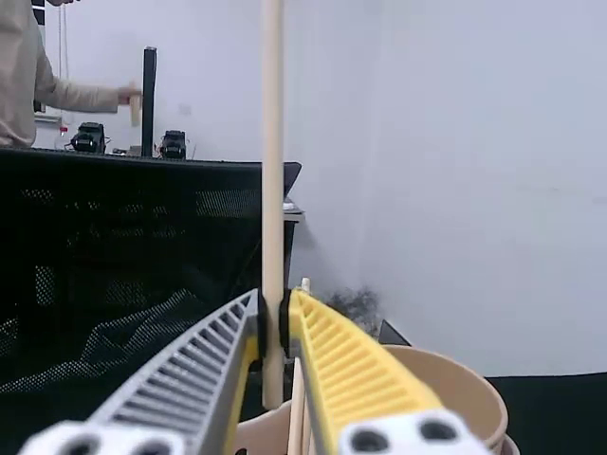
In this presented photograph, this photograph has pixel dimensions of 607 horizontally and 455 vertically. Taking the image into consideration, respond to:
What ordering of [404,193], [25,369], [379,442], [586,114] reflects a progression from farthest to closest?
1. [404,193]
2. [586,114]
3. [25,369]
4. [379,442]

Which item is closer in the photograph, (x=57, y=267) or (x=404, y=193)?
(x=57, y=267)

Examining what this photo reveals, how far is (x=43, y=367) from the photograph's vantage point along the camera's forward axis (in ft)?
1.562

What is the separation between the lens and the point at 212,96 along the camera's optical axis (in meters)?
1.515

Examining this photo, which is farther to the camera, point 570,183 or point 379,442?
point 570,183

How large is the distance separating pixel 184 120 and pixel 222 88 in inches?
6.88

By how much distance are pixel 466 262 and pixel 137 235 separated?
75.5cm

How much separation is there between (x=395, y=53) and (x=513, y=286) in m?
0.818

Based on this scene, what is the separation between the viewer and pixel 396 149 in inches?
50.67

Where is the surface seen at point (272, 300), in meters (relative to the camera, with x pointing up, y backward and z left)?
(-0.023, -0.128, 0.006)

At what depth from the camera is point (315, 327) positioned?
0.111 m

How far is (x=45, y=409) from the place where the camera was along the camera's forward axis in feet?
1.330

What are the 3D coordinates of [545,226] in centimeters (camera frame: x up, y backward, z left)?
(-0.8, -80.1, -46.7)

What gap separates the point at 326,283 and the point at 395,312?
374 mm

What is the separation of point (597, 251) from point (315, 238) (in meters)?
0.952

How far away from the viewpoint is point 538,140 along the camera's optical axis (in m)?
0.831

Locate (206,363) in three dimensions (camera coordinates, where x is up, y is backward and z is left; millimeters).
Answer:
(-31, -94, 19)

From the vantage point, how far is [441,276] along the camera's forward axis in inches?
41.85

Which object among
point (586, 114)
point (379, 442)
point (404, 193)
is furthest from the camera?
point (404, 193)

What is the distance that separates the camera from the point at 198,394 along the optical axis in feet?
0.278

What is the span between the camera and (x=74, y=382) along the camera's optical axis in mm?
469

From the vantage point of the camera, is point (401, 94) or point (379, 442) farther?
point (401, 94)

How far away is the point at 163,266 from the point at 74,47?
1188 millimetres
